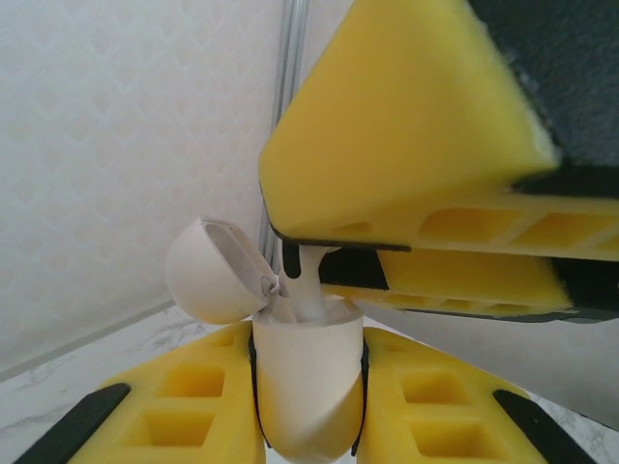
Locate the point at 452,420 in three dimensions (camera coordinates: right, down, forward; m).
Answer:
(0.022, 0.028, 0.056)

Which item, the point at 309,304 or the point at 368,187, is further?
the point at 309,304

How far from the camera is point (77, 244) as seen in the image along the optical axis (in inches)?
20.68

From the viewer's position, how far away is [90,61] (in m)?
0.461

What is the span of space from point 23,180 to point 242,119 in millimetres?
379

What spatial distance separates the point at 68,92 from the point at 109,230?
198 millimetres

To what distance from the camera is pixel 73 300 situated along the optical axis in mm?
547

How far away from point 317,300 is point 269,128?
0.762 metres

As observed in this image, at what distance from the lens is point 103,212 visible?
1.776 feet

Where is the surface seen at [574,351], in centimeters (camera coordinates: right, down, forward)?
(43.2, 19.2, 60.4)

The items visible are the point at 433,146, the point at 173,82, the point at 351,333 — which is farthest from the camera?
the point at 173,82

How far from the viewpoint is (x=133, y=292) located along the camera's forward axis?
63.8 centimetres

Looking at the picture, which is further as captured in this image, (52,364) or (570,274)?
(52,364)

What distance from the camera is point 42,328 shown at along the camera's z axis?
52.2 centimetres

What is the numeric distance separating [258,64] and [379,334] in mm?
714

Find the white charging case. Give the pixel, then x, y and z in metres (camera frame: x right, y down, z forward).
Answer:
[308, 387], at (0.000, 0.027, 0.067)

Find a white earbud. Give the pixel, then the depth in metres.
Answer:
[308,282], 0.073 metres

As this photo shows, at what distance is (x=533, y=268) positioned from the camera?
0.084 metres

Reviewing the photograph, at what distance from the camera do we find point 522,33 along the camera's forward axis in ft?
0.125
